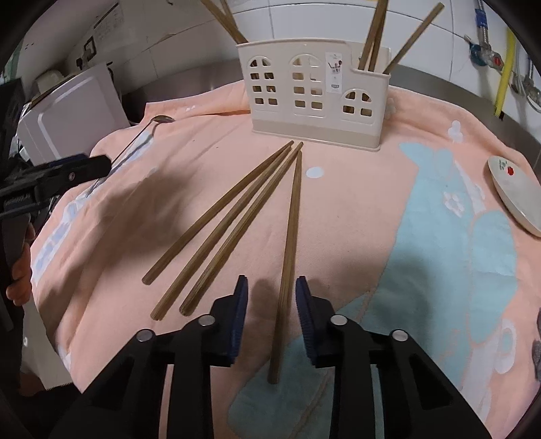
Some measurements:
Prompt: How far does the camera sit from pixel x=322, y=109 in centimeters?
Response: Roughly 22 cm from the viewpoint.

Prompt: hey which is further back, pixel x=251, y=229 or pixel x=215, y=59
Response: Pixel x=215, y=59 is the farther one.

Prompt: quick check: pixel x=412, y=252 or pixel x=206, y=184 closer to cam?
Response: Going with pixel x=412, y=252.

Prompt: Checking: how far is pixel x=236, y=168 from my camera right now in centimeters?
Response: Looks like 24 cm.

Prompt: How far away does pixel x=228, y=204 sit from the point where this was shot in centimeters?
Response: The camera is 20 cm from pixel x=228, y=204.

